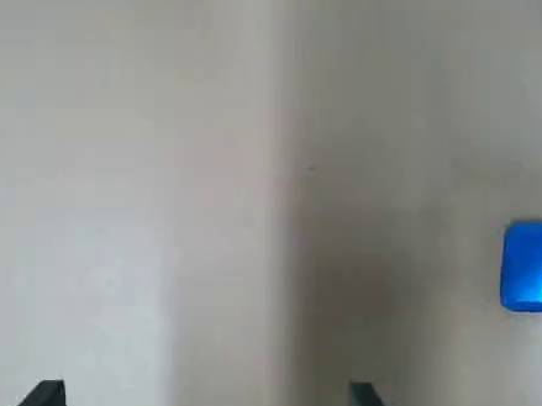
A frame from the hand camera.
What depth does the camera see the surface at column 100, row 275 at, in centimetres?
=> 55.8 centimetres
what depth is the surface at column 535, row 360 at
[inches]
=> 24.1 inches
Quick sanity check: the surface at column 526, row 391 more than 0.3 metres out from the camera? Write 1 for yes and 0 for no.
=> 1
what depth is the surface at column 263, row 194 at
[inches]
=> 22.5 inches
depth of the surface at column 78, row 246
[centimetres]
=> 55.4 centimetres
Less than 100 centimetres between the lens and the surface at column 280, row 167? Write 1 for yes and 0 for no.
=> 1
